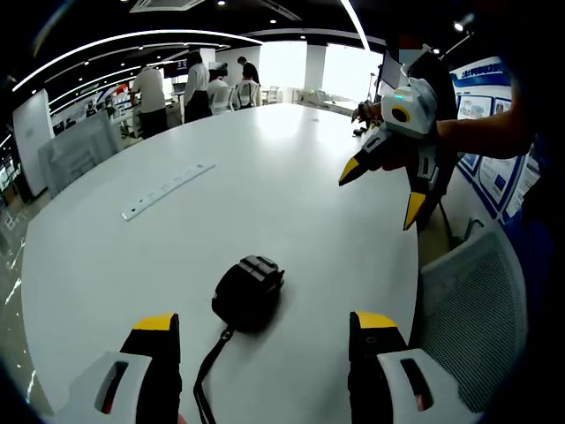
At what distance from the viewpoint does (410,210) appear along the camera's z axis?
0.19 metres

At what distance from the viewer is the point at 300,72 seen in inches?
142.04

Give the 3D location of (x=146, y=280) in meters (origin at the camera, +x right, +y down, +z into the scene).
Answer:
(-0.193, 0.088, 0.236)

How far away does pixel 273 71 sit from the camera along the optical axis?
3.77 meters

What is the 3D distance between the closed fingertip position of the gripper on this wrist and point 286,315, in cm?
12.3

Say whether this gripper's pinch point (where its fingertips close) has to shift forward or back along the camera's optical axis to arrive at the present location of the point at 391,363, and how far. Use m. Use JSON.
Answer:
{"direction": "back", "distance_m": 0.069}

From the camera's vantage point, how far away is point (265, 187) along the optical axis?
42.5 centimetres

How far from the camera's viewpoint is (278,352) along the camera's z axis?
0.608 feet

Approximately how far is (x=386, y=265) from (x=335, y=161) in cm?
40.5

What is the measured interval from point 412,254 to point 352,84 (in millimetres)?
4786

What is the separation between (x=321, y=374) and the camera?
164 millimetres

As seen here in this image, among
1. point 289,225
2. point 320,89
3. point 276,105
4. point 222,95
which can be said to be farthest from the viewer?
point 320,89

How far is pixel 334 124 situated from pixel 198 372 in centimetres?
125.1

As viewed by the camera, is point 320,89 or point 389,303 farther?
point 320,89

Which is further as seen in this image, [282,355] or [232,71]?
[232,71]

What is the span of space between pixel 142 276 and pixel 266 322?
0.673 feet

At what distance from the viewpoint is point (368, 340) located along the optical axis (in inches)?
2.66

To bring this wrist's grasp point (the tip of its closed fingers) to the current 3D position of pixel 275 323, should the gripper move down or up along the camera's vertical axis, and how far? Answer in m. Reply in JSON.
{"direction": "down", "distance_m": 0.067}

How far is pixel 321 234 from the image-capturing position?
1.074 ft

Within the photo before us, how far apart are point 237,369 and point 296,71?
539.9cm

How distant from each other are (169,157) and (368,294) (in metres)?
0.67

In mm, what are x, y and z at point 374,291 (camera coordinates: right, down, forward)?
(161, 105, 245)

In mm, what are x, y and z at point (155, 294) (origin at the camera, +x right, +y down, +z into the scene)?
(-169, 103, 223)

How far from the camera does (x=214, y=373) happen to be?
160 millimetres

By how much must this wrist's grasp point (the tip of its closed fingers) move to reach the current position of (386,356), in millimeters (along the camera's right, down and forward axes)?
(45, -3, -63)

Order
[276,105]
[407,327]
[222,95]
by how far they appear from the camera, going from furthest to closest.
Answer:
[222,95], [276,105], [407,327]
